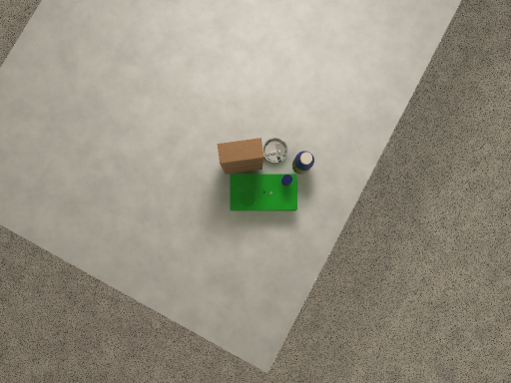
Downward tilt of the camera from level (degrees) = 85
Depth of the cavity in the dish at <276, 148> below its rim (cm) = 1.7
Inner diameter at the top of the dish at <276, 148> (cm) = 6.6
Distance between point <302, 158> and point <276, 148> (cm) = 14.4
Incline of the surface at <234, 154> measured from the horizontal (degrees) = 0
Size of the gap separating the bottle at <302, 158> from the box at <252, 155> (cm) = 8.5
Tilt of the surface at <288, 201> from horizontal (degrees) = 0
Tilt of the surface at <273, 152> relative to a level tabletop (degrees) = 0
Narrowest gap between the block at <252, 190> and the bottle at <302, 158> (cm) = 1.1
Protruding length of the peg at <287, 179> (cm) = 4.8
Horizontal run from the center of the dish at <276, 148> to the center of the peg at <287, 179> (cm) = 9.6
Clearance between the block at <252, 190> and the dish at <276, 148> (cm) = 3.7
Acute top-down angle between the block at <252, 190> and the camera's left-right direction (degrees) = 0
